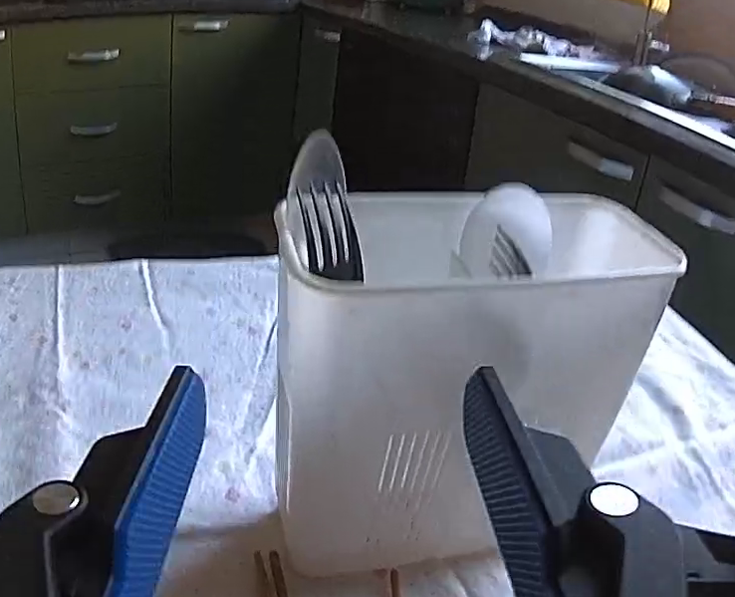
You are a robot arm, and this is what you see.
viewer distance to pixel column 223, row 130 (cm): 180.9
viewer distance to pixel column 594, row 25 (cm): 144.0
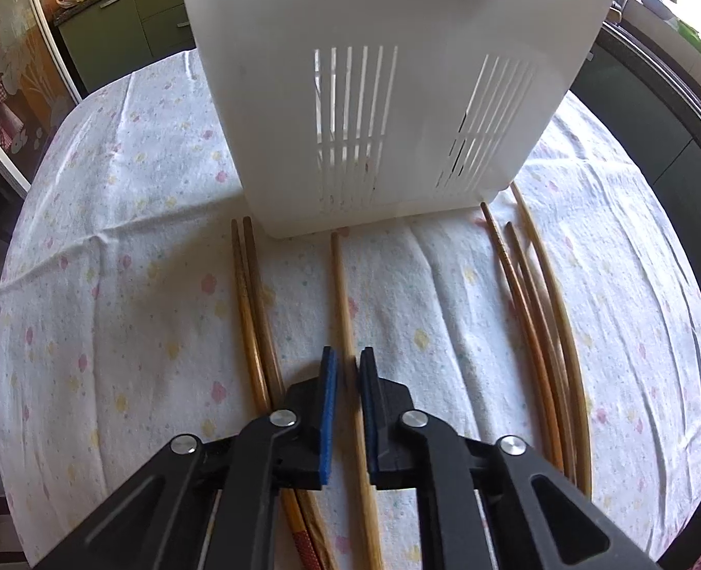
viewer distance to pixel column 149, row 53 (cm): 101.6
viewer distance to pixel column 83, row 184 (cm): 16.8
